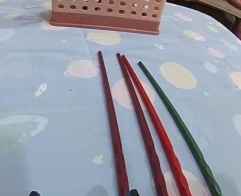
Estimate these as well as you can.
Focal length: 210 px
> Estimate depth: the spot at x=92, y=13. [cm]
31.1 cm
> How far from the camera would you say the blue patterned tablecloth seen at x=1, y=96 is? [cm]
18.4 cm
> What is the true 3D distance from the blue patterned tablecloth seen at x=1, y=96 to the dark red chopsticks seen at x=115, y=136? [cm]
11.9 cm
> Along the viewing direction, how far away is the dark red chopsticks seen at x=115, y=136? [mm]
174 mm
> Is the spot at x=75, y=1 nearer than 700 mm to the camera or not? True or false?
true
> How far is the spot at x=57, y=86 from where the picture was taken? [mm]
208 mm
